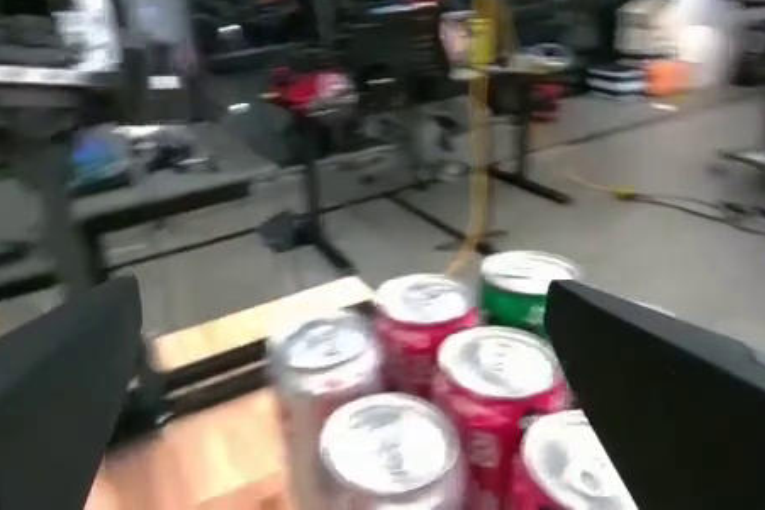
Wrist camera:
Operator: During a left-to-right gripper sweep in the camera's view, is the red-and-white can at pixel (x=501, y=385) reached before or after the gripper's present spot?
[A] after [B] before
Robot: A
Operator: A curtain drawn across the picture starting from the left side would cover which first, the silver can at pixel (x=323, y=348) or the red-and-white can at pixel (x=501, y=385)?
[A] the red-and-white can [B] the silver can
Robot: B
